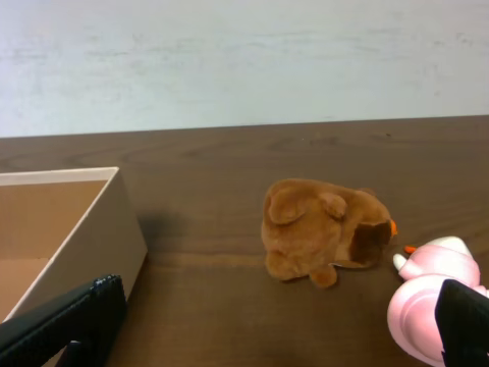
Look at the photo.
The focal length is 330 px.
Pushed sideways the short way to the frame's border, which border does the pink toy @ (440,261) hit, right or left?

Right

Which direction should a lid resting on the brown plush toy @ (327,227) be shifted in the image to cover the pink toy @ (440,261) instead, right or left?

Right

